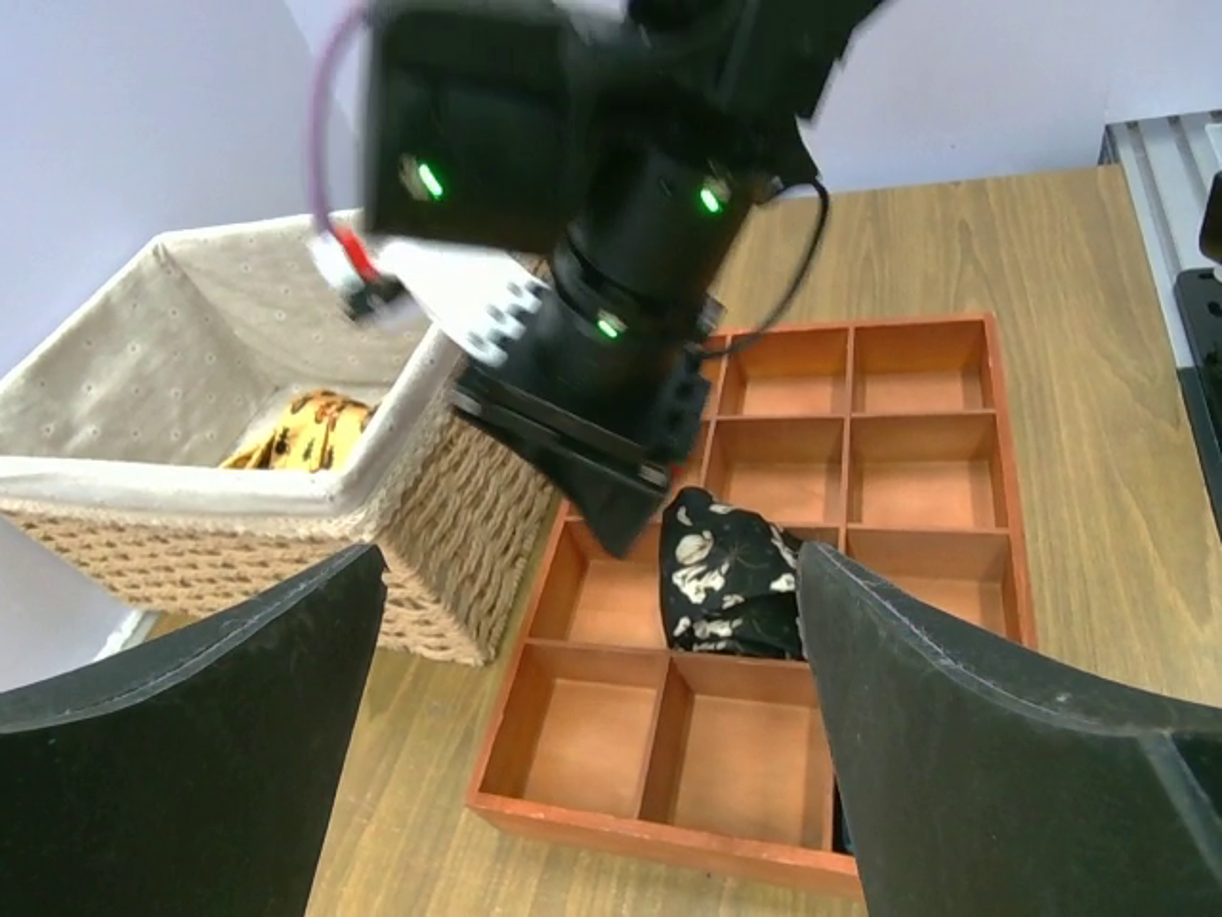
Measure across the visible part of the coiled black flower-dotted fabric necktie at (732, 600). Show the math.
Real size ≈ 7.4 cm
Opposite edges: (732, 507), (732, 654)
Size in pixels = 654 − 507 = 147 px
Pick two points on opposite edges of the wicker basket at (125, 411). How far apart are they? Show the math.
Real size ≈ 27.8 cm
Opposite edges: (170, 611), (403, 333)
Size in pixels = √((403 − 170)² + (611 − 333)²) = 363 px
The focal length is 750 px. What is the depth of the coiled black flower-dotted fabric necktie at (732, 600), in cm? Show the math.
Depth = focal length × real size / size in pixels = 750 × 7.4 / 147 = 37.8 cm
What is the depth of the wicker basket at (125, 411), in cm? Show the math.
Depth = focal length × real size / size in pixels = 750 × 27.8 / 363 = 57.4 cm
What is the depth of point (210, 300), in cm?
64.3
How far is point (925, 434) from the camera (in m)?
0.461
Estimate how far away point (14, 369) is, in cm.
51.9
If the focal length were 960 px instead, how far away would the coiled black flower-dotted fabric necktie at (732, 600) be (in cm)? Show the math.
Depth = focal length × real size / size in pixels = 960 × 7.4 / 147 = 48.3 cm
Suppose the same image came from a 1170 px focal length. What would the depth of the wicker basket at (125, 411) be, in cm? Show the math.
Depth = focal length × real size / size in pixels = 1170 × 27.8 / 363 = 89.6 cm
